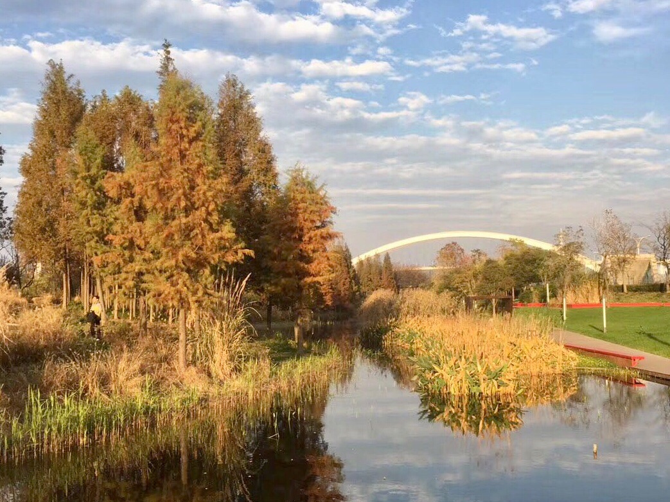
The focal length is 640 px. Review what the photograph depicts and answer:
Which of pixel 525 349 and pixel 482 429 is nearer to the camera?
pixel 482 429

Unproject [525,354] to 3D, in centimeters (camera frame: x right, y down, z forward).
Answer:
(446, 242, 1500)

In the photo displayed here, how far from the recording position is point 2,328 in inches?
480

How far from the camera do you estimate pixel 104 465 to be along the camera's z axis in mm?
8125

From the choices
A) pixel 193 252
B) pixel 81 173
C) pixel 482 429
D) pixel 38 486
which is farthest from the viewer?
pixel 81 173

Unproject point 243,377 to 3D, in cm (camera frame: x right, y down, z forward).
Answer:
(-191, 263, 1337)

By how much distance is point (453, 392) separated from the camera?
1251cm

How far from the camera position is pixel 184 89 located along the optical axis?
13227mm

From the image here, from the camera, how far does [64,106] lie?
30.4 meters

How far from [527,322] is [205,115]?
461 inches

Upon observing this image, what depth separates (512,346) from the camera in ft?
48.3

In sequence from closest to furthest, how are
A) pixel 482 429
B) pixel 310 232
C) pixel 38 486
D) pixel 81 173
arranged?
pixel 38 486 < pixel 482 429 < pixel 310 232 < pixel 81 173

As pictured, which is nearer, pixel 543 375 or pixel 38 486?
pixel 38 486

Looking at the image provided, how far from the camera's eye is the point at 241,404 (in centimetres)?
1197

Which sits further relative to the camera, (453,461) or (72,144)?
(72,144)

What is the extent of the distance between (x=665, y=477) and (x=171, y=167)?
33.2 ft

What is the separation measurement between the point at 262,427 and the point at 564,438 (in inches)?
182

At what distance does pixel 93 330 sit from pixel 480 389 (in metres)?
11.5

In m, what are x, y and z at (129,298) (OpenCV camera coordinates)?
(-7.99, 1.83, 24.94)

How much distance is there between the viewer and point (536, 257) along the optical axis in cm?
4262

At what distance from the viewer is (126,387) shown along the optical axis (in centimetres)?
1112

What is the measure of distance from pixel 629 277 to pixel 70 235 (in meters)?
39.6

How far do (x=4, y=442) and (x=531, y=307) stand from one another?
28.9 metres
